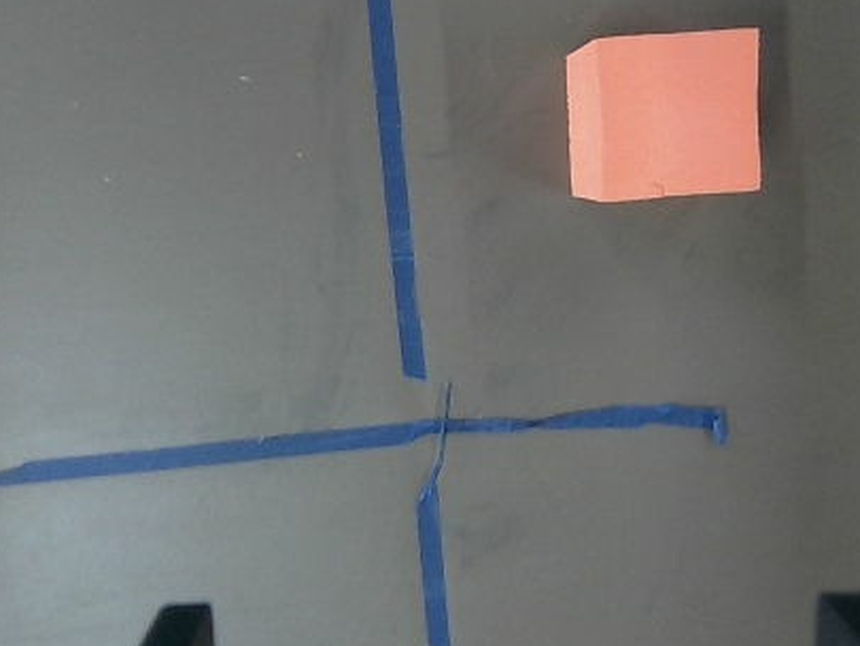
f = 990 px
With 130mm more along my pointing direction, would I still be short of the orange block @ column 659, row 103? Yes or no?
Yes.
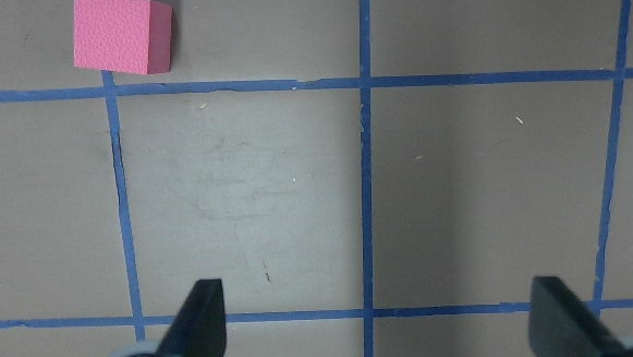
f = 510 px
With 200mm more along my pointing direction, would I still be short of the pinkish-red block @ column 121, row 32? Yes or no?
Yes.
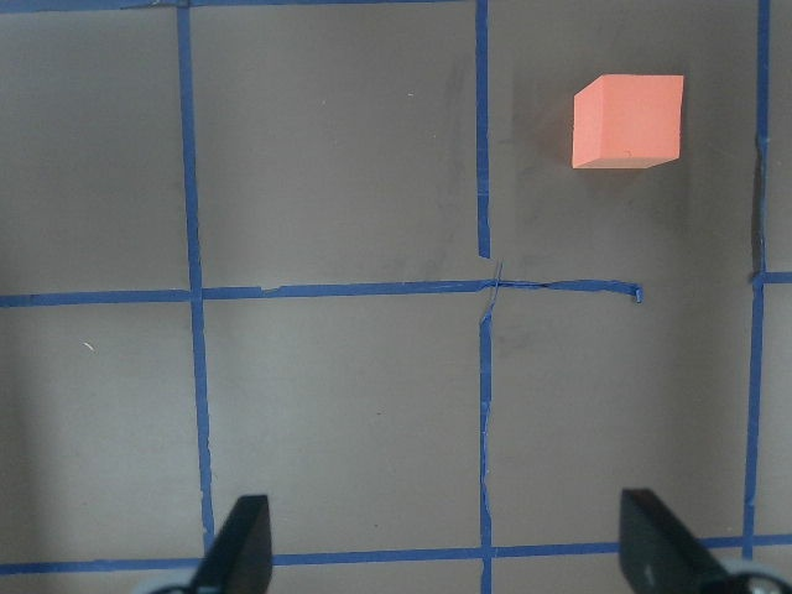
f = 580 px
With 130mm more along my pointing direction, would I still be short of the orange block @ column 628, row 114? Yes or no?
Yes.
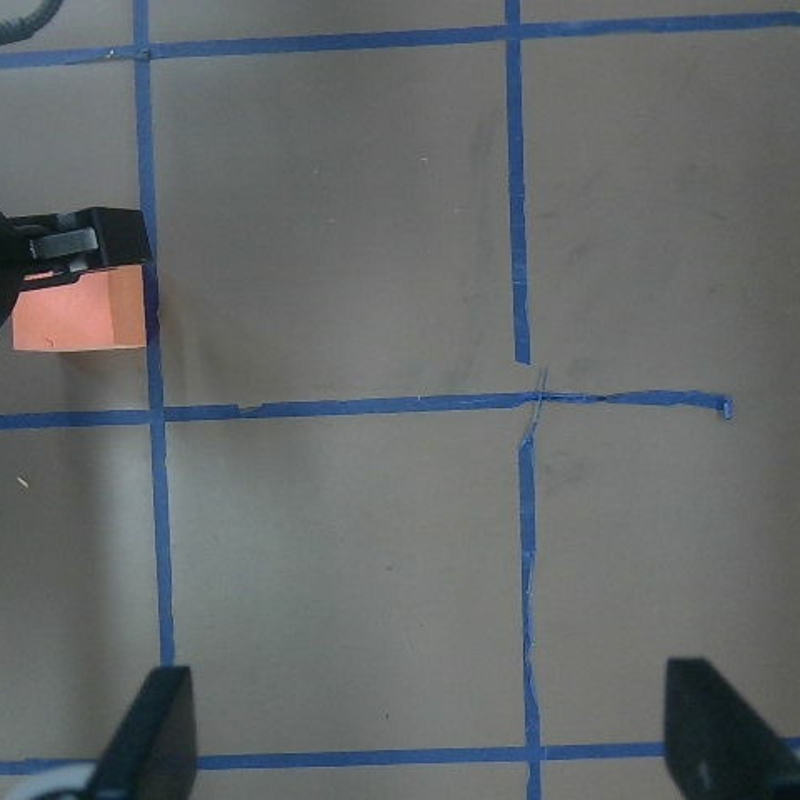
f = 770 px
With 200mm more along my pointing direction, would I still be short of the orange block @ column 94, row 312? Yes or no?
Yes.
